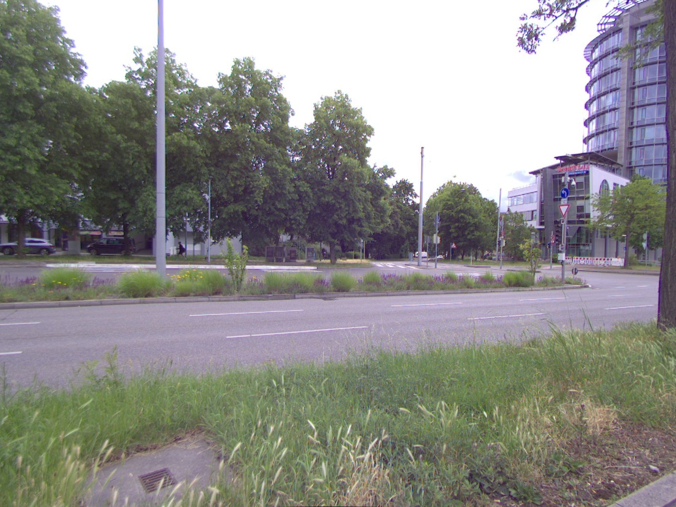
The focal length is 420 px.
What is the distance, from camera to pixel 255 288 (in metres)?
14.3

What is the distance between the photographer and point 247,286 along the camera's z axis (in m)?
14.3

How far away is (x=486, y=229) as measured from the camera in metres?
60.2

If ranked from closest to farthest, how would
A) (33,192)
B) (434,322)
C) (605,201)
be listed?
(434,322) < (33,192) < (605,201)

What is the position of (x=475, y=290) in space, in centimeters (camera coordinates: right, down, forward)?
(606, 157, 1839)

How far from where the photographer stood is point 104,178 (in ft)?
101

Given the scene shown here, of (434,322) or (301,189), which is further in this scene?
(301,189)

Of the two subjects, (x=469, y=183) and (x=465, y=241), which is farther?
(x=469, y=183)

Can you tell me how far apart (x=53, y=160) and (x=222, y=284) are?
19.2 meters

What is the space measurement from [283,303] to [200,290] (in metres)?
3.18

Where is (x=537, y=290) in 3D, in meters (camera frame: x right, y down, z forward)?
(9.03, 1.61, 18.92)

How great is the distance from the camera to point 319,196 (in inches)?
1342

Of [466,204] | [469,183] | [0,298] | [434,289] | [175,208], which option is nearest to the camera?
[0,298]

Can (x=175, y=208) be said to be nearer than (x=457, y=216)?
Yes

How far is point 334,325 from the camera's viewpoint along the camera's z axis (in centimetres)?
860

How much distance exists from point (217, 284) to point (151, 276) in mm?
2133

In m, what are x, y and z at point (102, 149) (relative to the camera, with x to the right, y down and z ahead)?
(-15.65, -6.67, 27.61)

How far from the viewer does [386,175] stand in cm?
3598

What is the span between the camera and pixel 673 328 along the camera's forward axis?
5999mm

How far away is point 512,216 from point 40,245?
181 feet

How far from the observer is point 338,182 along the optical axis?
105ft

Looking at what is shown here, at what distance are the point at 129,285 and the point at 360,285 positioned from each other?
325 inches

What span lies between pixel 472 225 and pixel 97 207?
4763 centimetres
